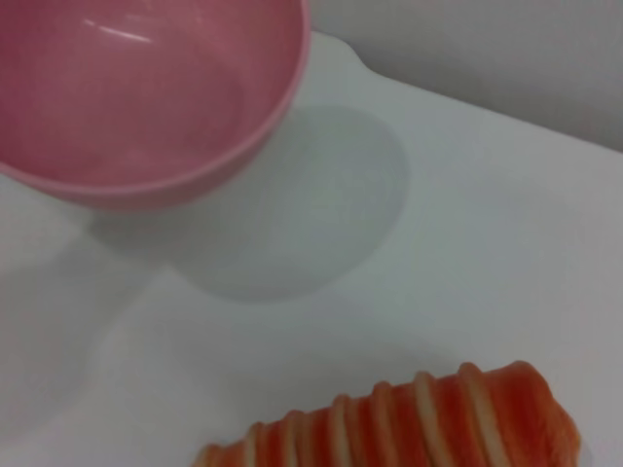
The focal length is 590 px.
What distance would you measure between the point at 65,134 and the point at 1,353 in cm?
11.4

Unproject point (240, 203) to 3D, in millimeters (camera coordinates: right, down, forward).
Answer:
(-45, -18, 346)

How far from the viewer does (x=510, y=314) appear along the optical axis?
0.279 metres

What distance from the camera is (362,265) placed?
12.10 inches

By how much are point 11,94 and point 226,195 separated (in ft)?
0.416

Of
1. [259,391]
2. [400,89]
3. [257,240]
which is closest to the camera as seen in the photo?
[259,391]

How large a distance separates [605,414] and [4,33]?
0.301 meters

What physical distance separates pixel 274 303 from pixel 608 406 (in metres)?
0.155

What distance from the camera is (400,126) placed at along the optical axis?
375mm

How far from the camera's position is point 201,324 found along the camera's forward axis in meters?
0.294

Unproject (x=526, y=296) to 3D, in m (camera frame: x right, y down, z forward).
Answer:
(0.100, 0.029, 0.284)

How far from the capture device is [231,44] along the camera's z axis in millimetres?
292

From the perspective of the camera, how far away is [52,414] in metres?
0.270

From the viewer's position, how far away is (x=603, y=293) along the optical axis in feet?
0.919

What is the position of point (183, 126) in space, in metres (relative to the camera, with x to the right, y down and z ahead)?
(-0.067, -0.054, 0.294)

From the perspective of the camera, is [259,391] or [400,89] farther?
[400,89]

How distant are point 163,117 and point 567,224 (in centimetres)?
21.4

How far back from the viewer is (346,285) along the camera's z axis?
30.0cm

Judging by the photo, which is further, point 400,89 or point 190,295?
point 400,89

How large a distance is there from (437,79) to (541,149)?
10.0 centimetres

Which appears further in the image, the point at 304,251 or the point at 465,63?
the point at 465,63

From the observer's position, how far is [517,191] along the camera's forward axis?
329 mm

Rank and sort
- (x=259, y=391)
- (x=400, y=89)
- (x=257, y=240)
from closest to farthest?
(x=259, y=391), (x=257, y=240), (x=400, y=89)
